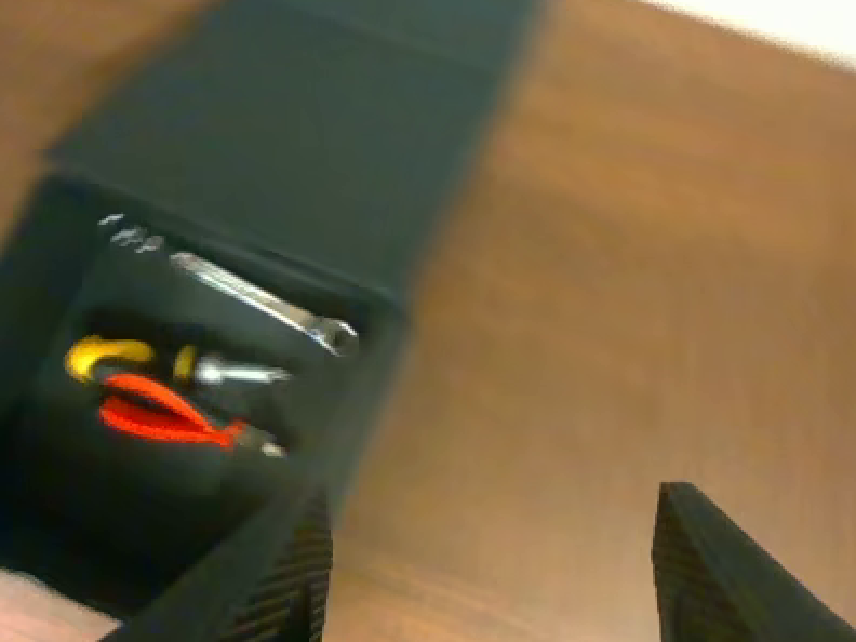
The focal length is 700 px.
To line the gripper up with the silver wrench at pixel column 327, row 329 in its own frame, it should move 10 cm left and 14 cm down.
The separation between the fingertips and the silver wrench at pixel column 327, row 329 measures 33 cm.
